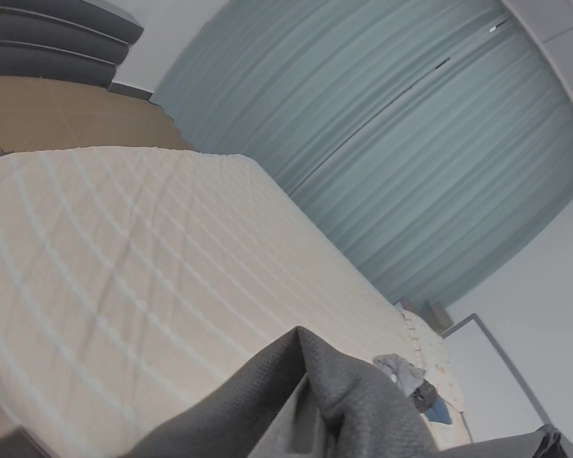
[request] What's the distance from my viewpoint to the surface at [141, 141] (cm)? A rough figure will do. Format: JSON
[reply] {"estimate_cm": 138}
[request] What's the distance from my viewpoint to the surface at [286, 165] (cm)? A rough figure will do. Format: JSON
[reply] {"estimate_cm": 169}
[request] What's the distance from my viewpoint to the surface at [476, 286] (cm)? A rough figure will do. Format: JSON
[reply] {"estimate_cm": 152}
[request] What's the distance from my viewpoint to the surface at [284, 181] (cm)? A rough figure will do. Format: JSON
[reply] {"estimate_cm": 172}
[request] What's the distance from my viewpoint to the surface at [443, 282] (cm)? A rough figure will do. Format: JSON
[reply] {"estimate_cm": 163}
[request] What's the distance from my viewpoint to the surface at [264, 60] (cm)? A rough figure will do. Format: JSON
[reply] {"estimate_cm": 155}
